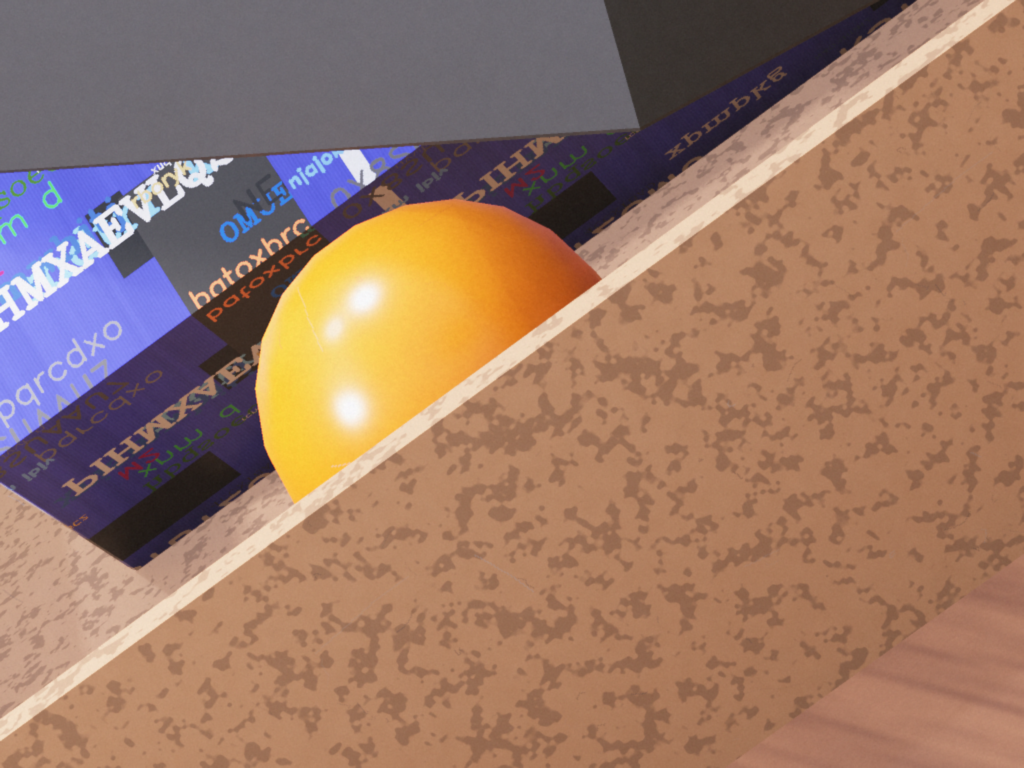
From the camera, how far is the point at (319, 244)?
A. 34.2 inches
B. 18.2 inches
A. 34.2 inches
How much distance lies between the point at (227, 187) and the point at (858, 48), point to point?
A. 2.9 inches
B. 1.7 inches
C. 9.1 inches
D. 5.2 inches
D. 5.2 inches
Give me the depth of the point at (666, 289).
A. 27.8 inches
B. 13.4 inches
A. 27.8 inches
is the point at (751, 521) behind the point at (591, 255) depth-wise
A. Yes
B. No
B. No
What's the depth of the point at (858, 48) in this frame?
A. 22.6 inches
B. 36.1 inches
B. 36.1 inches
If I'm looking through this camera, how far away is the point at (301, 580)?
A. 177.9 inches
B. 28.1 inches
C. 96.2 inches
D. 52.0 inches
B. 28.1 inches
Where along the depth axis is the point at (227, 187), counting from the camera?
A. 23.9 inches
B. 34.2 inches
B. 34.2 inches
